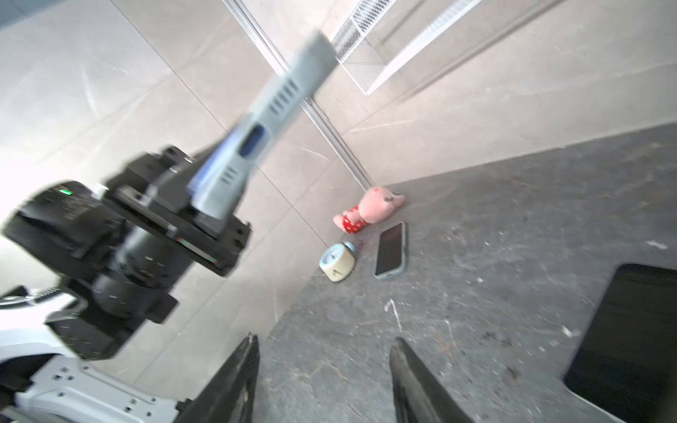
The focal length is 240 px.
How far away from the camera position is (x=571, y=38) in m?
0.36

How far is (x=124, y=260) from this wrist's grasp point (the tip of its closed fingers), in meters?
0.18

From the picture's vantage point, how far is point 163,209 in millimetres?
157

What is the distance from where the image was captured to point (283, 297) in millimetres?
796

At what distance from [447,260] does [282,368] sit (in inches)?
16.21

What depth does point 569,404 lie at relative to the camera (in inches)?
8.51

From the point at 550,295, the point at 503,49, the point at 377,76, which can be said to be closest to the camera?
the point at 550,295

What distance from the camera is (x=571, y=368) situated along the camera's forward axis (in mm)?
228

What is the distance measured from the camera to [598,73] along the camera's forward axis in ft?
1.19

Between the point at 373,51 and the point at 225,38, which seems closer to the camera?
the point at 373,51

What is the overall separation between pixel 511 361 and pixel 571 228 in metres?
0.19

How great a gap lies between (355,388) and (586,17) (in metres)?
0.61

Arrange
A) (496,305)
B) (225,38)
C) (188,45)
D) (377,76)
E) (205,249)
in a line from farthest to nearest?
(225,38) > (188,45) > (377,76) > (496,305) > (205,249)

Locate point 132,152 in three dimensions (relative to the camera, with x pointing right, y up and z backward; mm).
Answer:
(-511, 151, -635)

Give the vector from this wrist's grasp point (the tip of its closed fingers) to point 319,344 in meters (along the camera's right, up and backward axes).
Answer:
(-0.008, -0.212, -0.406)

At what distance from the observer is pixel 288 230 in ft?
2.68

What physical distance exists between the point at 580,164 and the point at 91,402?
0.81 m

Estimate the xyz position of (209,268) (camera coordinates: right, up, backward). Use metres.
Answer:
(-0.088, -0.040, -0.182)

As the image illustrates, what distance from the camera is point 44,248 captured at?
17.9 cm

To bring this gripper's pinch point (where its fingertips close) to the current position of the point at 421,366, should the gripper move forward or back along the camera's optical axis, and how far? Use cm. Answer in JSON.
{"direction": "back", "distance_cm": 2.1}

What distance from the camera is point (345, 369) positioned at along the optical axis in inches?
16.16

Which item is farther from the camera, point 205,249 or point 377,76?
point 377,76

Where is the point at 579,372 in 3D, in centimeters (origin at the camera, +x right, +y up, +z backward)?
(24.0, -14.1, -22.2)

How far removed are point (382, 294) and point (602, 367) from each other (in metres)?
0.30

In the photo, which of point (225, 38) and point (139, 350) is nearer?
point (139, 350)

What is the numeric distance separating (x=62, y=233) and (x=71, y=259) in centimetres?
2.0

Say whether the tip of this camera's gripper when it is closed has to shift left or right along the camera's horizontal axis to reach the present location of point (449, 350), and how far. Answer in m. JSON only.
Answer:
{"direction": "right", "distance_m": 0.169}
